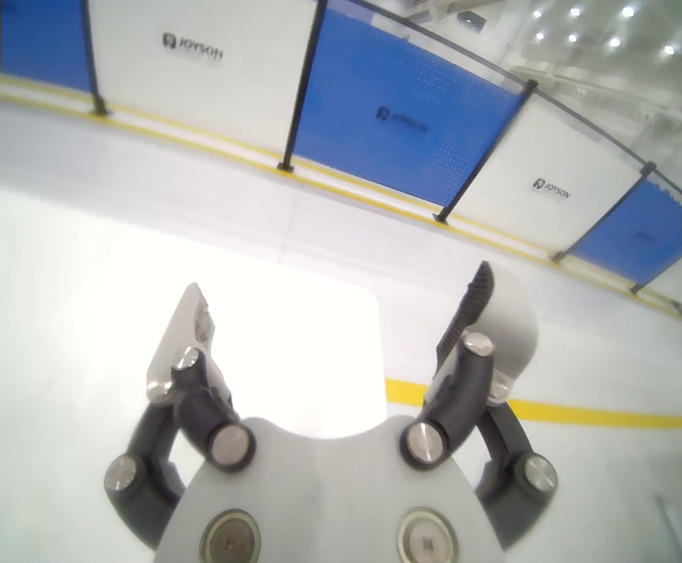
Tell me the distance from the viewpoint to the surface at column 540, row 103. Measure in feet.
5.6
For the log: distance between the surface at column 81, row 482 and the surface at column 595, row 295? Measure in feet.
11.0
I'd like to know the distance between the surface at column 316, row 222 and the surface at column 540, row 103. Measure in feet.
5.9
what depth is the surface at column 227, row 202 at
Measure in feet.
5.1
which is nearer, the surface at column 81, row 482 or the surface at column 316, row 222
surface at column 81, row 482
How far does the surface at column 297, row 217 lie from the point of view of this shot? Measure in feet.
5.4
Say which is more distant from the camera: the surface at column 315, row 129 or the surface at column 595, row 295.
surface at column 595, row 295
